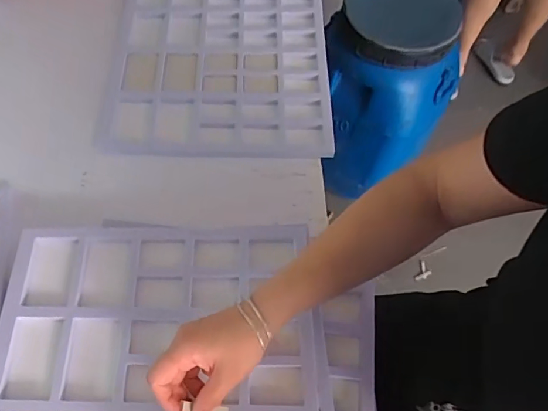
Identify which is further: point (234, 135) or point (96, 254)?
point (234, 135)

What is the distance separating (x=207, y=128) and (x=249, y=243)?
23.3 centimetres

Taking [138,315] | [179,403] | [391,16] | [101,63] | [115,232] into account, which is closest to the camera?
[179,403]

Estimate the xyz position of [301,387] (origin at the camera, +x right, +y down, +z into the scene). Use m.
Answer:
(0.029, 0.189, 0.445)

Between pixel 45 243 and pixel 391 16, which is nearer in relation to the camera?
pixel 45 243

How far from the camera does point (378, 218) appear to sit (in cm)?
40.5

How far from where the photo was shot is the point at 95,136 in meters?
0.647

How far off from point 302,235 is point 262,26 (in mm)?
432

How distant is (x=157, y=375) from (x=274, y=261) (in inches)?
8.04

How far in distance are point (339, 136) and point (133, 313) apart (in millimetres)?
959

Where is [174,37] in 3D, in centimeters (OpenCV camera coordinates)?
(-17.1, -27.7, 77.2)

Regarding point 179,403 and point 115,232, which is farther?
point 115,232

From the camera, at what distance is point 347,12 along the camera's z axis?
1111 mm

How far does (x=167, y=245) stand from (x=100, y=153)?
0.716 feet

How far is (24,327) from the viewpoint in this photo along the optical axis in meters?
0.449

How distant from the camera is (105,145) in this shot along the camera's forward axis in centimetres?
64.2

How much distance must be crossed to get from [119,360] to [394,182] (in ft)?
1.069

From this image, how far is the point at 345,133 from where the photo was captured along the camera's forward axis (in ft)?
4.222

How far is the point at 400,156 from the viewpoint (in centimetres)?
131.2

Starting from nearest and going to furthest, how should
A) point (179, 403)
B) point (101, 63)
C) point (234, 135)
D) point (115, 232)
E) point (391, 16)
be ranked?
point (179, 403) → point (115, 232) → point (234, 135) → point (101, 63) → point (391, 16)

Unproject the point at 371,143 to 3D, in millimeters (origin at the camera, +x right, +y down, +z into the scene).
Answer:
(253, -156, 1257)

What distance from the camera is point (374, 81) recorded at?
1157 mm

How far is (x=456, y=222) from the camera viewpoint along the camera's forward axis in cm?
43.6
